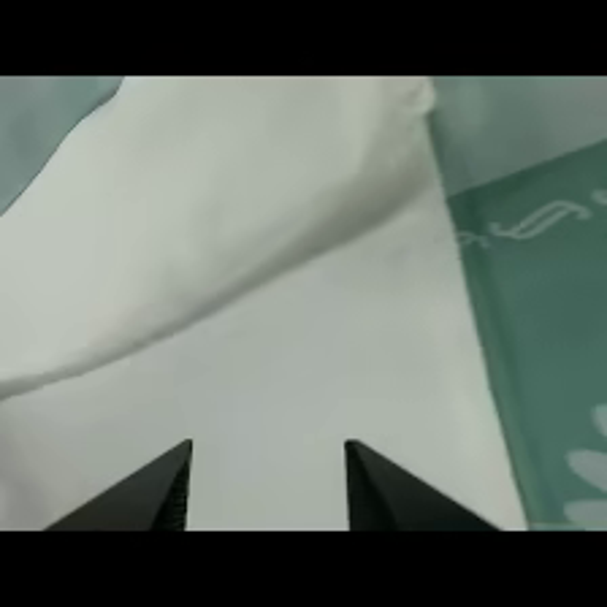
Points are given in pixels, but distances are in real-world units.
From the point at x=50, y=107, how far is the point at x=567, y=434? Tell me briefly. -> Roughly 365 mm.
Say whether the point at x=567, y=434 is located less than 120 mm from the camera that shot this. Write 1 for yes and 0 for no. -> 0
What's the camera's distance to the point at x=602, y=467? Answer in a sentence. -> It's 226 mm away.
From where the camera stands, is the point at x=448, y=134 or the point at x=50, y=107 closer? Answer in a sentence. -> The point at x=448, y=134 is closer to the camera.
Can you estimate how far the point at x=372, y=107 is from the point at x=448, y=134? Tell me briefly. -> Estimated: 37 mm.
Is the point at x=426, y=112 more distant from the camera than 500 mm? Write 1 for yes and 0 for no. -> 0
Is it more than 400 mm from the camera to the point at x=372, y=107? Write 1 for yes and 0 for no. -> 0
What distance separates the point at x=421, y=307 from the camera? Tell me briefly. -> Estimated at 262 mm.
